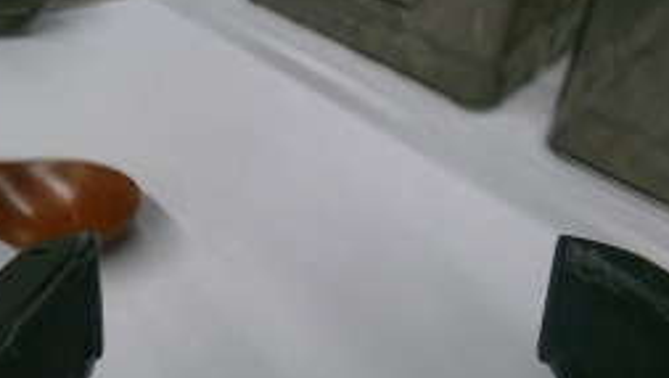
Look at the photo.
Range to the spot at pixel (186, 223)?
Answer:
19.1 centimetres
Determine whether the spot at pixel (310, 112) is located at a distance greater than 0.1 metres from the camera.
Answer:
Yes
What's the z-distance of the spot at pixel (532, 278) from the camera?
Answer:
17.3 centimetres
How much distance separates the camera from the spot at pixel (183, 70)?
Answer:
25.8 centimetres
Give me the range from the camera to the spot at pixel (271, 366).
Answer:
15.3 centimetres
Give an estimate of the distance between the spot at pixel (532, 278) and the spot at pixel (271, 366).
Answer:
8.0 centimetres
